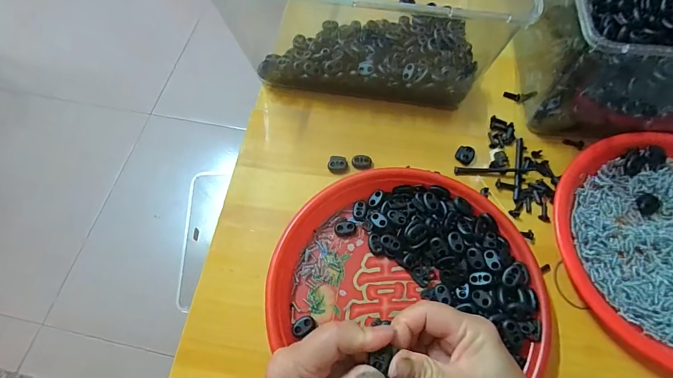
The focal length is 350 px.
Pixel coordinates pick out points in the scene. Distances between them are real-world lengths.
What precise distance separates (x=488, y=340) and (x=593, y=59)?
296 millimetres

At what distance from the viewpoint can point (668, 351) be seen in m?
0.291

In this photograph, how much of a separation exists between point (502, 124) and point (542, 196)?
91 mm

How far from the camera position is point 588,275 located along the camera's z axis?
314mm

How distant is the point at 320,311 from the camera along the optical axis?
32.1 cm

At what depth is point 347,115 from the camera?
413mm

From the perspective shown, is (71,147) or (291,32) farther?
(71,147)

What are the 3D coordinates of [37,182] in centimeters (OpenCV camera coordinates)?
(-132.9, -2.8, 154.7)

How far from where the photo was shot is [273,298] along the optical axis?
1.000 ft

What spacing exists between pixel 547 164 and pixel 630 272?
0.124 m

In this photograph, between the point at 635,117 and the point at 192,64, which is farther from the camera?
the point at 192,64

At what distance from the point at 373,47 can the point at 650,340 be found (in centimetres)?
38.9

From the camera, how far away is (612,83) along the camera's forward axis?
0.354 meters

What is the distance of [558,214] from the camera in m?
0.332

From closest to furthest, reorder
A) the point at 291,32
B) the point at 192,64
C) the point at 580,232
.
the point at 580,232
the point at 291,32
the point at 192,64

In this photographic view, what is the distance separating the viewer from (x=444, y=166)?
0.379 meters

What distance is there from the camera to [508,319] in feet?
0.942

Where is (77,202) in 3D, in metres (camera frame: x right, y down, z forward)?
(-1.308, 0.068, 1.760)

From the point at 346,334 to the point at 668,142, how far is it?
392 mm

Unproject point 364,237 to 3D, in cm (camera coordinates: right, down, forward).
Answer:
(2.8, 4.8, 34.7)

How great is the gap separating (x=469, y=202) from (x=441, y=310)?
133 mm

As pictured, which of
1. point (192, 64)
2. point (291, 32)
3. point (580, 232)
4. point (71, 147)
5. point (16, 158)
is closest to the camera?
point (580, 232)

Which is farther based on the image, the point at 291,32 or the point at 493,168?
the point at 291,32
